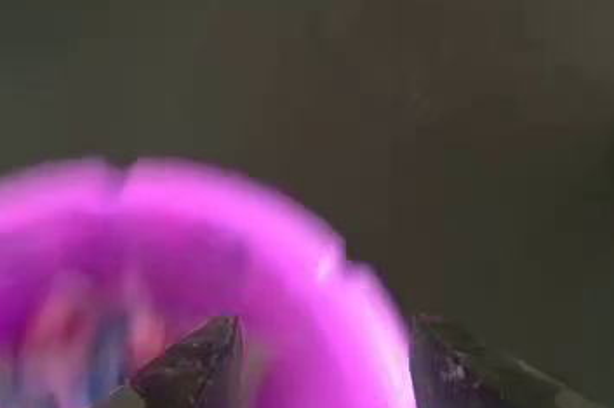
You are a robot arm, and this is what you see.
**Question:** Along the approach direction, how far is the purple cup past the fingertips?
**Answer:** 3.0 inches

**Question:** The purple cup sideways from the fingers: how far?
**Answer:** Right by 0.4 inches

